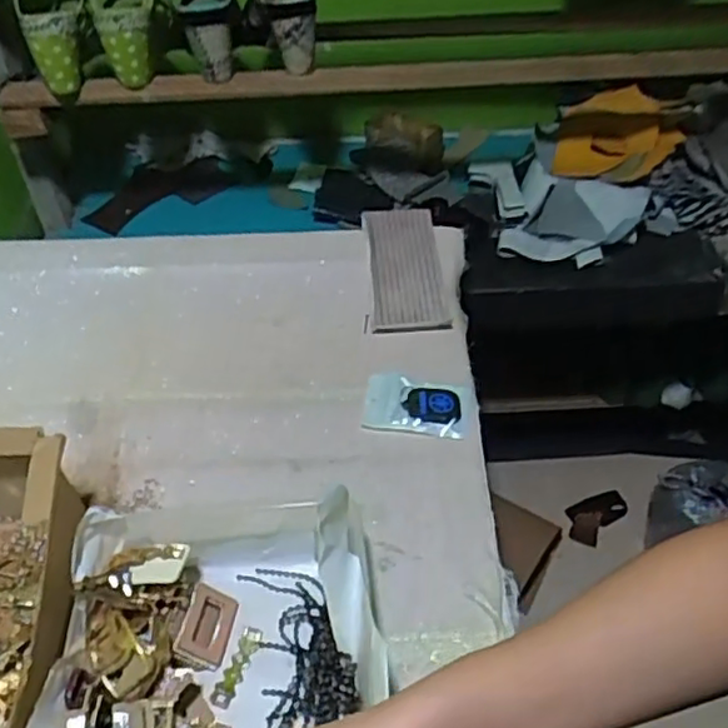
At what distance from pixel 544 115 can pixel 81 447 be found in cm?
91.7

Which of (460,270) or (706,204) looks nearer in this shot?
(460,270)

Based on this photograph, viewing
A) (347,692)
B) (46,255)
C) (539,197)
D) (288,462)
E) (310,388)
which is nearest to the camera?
(347,692)

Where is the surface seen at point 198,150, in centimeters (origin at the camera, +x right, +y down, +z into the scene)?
(-27.2, -35.0, 124.6)

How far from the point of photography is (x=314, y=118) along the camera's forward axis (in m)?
1.238

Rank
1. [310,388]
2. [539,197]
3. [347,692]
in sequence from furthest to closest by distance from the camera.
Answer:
[539,197], [310,388], [347,692]

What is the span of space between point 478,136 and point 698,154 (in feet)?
1.123

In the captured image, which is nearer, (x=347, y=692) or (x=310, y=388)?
(x=347, y=692)

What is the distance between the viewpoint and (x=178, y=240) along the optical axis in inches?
33.60

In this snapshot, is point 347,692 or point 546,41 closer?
point 347,692

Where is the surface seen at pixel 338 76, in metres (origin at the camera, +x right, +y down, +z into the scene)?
(-0.030, -0.336, 0.890)

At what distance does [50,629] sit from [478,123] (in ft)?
3.333

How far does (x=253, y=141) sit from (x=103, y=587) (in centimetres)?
91.3

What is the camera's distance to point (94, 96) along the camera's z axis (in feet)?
3.056

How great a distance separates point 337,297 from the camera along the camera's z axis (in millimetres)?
803

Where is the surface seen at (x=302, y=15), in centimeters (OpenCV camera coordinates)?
(-6.9, -38.8, 84.6)

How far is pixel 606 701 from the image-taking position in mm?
343

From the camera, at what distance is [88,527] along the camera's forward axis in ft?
1.754

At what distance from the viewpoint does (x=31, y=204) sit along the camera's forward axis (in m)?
1.069

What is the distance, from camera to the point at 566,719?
0.338 m

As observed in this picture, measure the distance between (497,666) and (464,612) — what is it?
0.228 m

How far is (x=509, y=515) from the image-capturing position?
1.319m

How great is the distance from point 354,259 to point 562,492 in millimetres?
801
